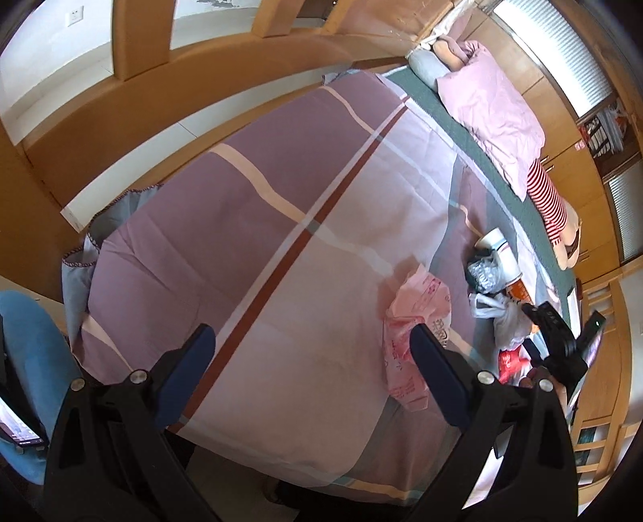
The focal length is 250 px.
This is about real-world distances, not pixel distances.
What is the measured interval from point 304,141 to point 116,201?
199 mm

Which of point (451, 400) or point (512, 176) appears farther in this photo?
point (512, 176)

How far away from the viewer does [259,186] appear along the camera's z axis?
207 millimetres

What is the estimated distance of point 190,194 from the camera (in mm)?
170

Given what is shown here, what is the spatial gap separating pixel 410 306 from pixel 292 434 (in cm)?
14.5

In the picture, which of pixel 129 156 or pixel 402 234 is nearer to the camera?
pixel 129 156

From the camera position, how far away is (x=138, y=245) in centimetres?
14.2

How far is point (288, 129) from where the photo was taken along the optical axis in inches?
9.44

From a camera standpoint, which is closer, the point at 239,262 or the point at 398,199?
the point at 239,262

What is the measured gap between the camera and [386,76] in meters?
0.478

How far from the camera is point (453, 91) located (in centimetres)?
50.6

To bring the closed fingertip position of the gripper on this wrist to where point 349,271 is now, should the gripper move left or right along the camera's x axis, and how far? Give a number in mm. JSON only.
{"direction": "right", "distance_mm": 34}

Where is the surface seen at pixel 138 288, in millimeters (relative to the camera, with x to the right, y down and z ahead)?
(-119, 21, 138)

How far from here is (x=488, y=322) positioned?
0.973ft

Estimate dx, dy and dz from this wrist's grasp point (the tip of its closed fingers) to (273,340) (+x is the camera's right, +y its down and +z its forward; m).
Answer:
(-0.028, 0.026, 0.044)

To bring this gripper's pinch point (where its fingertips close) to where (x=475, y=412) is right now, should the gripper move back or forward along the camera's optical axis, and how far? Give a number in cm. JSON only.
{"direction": "back", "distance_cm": 8.2}

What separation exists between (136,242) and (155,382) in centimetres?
11.9

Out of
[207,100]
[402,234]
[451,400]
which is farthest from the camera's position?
[402,234]

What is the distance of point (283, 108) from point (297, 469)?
1.168 feet

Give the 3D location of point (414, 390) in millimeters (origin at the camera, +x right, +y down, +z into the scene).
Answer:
(88, 115, 177)

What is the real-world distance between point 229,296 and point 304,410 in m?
0.105

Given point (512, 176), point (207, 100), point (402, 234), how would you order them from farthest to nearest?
point (512, 176)
point (402, 234)
point (207, 100)

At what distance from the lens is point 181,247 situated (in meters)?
0.160

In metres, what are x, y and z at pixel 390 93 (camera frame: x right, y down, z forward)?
(0.160, -0.332, 0.401)

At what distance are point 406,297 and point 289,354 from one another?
0.374ft

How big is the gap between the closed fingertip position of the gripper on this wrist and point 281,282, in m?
0.067

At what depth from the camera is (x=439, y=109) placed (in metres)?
0.528
